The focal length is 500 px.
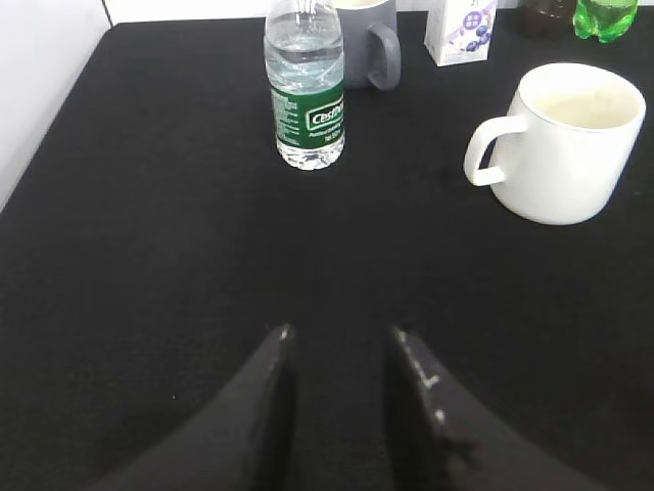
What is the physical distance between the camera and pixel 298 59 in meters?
0.351

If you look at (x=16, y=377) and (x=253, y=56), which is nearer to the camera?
(x=16, y=377)

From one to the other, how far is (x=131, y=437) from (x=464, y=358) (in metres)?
0.195

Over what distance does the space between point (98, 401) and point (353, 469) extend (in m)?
0.150

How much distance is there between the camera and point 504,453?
0.227 feet

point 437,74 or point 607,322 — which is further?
point 437,74

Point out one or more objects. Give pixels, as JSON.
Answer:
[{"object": "water bottle", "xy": [305, 84]}]

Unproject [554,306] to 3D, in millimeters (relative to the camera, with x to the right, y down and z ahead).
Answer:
(146, 50, 326)

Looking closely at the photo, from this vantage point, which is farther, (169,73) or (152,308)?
(169,73)

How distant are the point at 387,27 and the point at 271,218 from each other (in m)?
0.211

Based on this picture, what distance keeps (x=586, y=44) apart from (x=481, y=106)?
0.581 feet

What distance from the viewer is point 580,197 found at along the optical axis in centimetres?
35.2

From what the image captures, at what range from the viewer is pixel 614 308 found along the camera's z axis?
32.4 centimetres

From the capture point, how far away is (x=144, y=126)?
0.467m

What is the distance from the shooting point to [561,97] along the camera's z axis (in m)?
0.369

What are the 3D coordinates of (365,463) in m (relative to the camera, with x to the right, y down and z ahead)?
(0.020, 0.123, 0.265)

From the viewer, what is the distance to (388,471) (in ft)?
0.861

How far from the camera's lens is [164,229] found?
379 mm
